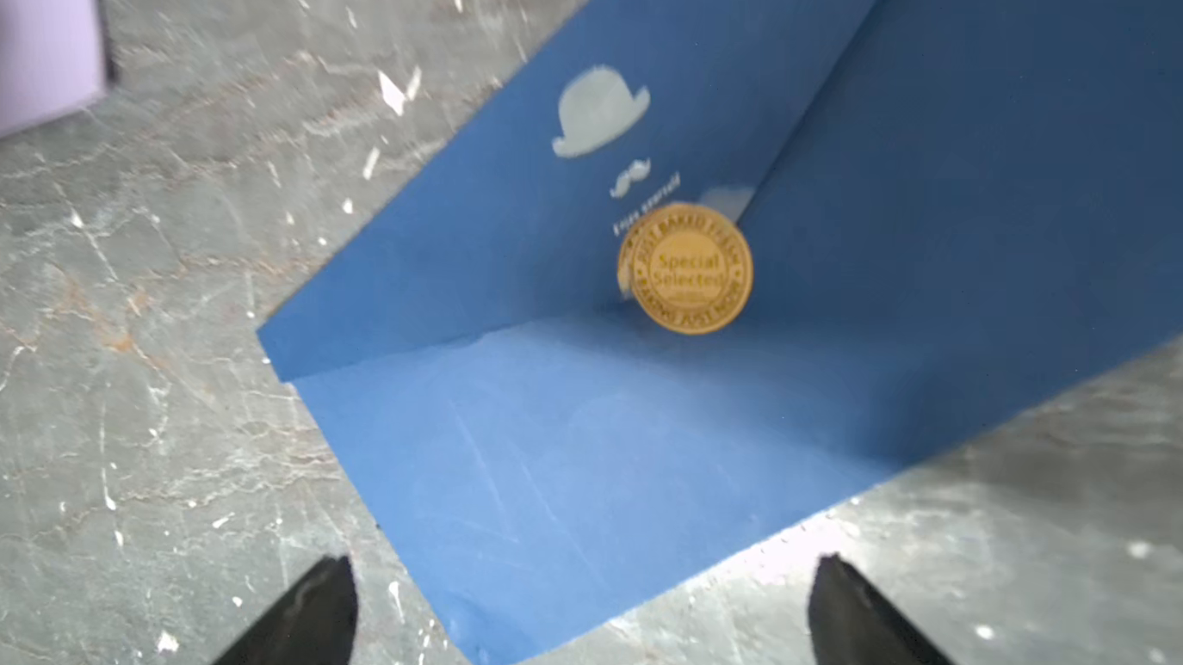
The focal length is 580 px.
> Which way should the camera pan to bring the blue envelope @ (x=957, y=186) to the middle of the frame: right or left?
Right.
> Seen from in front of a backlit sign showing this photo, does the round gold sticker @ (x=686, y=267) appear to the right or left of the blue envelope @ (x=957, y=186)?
Left.
